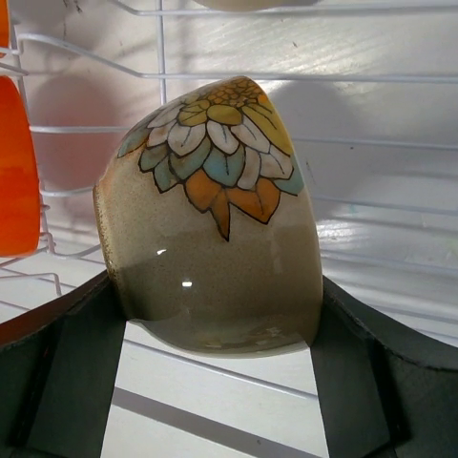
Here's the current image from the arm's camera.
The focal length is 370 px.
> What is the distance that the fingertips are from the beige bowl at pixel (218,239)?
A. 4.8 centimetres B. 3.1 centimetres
A.
